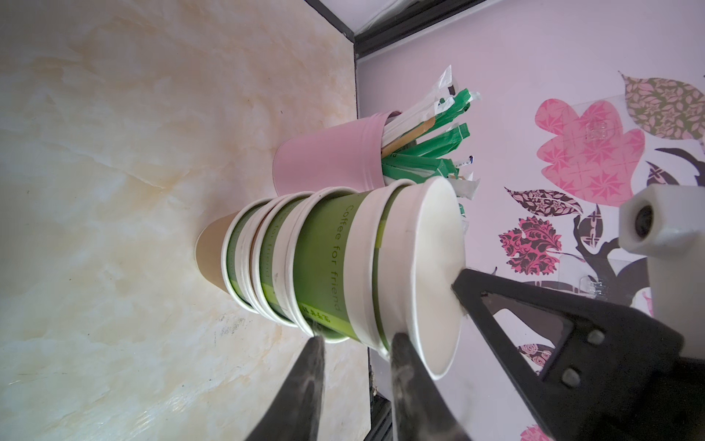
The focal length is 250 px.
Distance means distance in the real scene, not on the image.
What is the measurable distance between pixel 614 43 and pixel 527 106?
11.2cm

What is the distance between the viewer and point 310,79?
37.6 cm

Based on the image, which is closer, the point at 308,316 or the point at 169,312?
the point at 308,316

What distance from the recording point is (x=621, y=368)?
0.345 feet

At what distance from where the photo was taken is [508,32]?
0.396m

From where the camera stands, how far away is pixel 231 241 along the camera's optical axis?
0.178m

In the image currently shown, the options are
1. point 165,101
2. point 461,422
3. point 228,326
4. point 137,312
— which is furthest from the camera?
point 461,422

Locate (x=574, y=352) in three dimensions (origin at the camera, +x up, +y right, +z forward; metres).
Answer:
(-0.063, 0.104, 0.117)

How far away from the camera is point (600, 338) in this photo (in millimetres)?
113

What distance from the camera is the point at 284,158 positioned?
0.308 metres

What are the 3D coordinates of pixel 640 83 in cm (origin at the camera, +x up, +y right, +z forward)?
(15.2, 36.8, 31.7)

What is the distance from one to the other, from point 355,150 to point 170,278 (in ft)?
0.668

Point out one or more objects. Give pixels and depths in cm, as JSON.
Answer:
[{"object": "nested cups", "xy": [331, 259], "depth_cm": 11.7}]

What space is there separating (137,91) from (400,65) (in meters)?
0.444

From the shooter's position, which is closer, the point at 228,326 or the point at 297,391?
the point at 297,391

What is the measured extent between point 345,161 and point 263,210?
11.0 cm

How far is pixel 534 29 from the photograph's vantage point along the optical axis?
0.377m

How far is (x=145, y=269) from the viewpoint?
207 millimetres
